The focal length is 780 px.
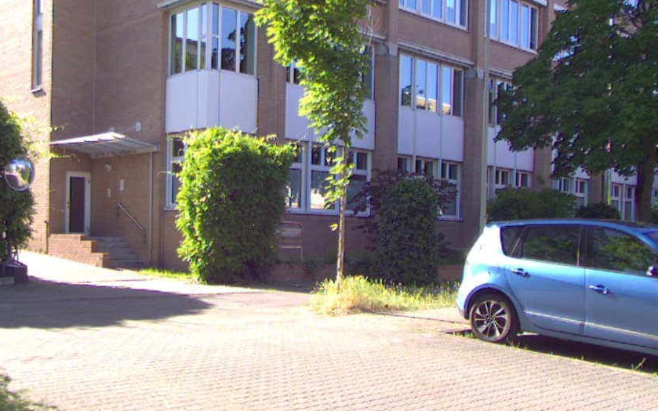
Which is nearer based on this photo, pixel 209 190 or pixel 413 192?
pixel 209 190

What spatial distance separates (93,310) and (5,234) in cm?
829

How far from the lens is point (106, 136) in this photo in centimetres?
2239

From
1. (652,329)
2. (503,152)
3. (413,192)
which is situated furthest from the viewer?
(503,152)

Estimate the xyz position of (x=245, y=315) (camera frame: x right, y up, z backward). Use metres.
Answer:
(-1.17, -1.48, -10.74)

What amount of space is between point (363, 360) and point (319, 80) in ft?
21.5

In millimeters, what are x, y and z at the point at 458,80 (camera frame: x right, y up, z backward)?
(4875, 4638, -31615)

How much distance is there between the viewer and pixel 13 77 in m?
25.6

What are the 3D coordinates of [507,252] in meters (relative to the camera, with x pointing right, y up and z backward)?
(2.24, -0.59, -10.46)

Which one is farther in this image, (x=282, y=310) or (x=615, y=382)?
(x=282, y=310)

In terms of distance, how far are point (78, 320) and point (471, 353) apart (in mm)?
4685

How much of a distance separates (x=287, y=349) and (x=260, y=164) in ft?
32.1

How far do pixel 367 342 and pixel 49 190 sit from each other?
693 inches

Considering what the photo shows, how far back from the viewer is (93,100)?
82.2ft

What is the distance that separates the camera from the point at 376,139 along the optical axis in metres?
27.0

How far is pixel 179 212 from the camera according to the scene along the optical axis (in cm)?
1824

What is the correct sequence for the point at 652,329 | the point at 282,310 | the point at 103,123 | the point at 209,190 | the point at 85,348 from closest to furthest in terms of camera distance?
the point at 85,348 → the point at 652,329 → the point at 282,310 → the point at 209,190 → the point at 103,123

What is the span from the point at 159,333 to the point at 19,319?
1977 mm

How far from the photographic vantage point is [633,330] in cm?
935

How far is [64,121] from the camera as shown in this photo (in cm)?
2422

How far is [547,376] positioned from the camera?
7931mm

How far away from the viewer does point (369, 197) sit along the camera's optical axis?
2326 cm

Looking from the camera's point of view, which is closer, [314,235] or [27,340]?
[27,340]
